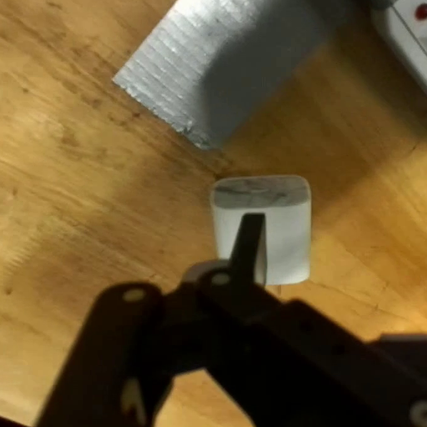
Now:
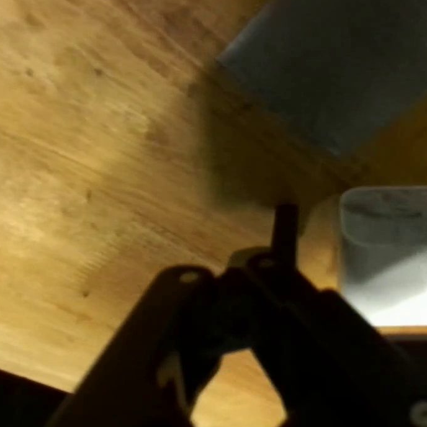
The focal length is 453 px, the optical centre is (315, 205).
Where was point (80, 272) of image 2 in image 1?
[5, 269]
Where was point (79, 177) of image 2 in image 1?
[8, 176]
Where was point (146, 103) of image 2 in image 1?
[62, 114]
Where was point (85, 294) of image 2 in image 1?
[8, 292]
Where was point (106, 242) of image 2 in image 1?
[29, 237]
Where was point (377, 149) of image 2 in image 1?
[236, 147]
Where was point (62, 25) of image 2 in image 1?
[0, 57]
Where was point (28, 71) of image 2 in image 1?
out of view
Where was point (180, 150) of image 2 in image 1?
[89, 151]
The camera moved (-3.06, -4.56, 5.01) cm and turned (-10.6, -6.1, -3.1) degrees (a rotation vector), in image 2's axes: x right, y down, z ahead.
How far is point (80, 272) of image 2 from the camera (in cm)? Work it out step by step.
Same point in image 1: (5, 269)
Lens distortion: small
With the camera's turn undone = (5, 269) rotated by (10.6, 6.1, 3.1) degrees = (72, 169)
Disparity in y = 169 - 272 = -103 px
Pixels from centre = 169 - 205 = -36 px
Depth = (focal length * move down - pixels from centre * move ahead) / disparity = (453 * (-4.56) - (-36) * 5.01) / (-103) = (-2065.68 - (-180.36)) / (-103) = -1885.32 / (-103) = 18.3 cm
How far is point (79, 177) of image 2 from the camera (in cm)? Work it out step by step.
Same point in image 1: (8, 176)
Lens distortion: small
With the camera's turn undone = (8, 176) rotated by (10.6, 6.1, 3.1) degrees = (70, 79)
Disparity in y = 79 - 177 = -98 px
Pixels from centre = 79 - 205 = -126 px
Depth = (focal length * move down - pixels from centre * move ahead) / disparity = (453 * (-4.56) - (-126) * 5.01) / (-98) = (-2065.68 - (-631.26)) / (-98) = -1434.42 / (-98) = 14.6 cm
